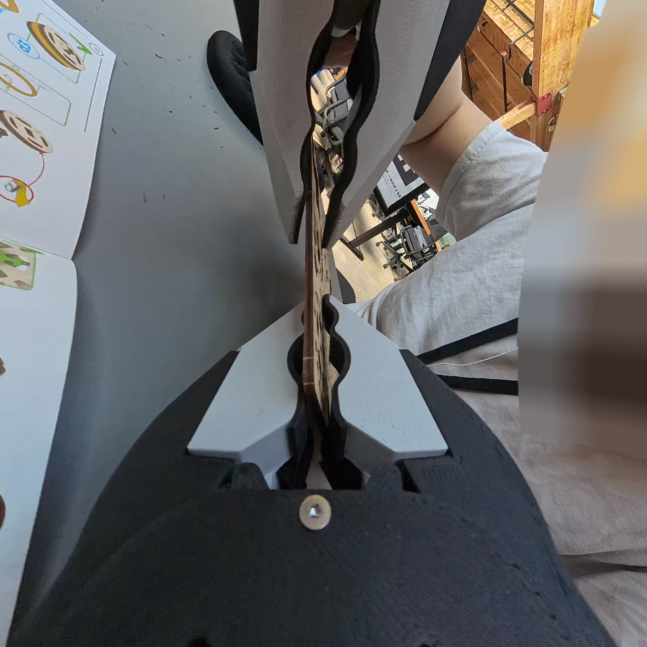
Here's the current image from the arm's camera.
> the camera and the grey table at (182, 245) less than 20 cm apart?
yes
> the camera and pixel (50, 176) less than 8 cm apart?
no
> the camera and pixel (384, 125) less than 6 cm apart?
no
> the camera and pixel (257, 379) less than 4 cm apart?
no
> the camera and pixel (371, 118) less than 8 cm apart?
no
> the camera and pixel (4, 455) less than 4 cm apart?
no
